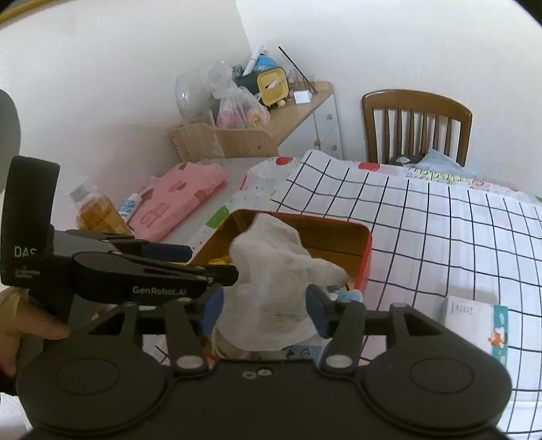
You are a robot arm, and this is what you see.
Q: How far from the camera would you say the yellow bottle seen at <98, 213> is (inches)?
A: 11 in from the camera.
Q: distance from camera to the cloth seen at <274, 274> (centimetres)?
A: I'd estimate 19 cm.
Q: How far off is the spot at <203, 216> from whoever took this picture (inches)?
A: Looks like 18 in.
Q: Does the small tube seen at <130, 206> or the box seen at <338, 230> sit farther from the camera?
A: I'd go with the small tube.
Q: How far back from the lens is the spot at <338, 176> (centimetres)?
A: About 44 cm.
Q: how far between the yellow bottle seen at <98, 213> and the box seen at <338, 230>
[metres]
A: I'd say 0.31 m.
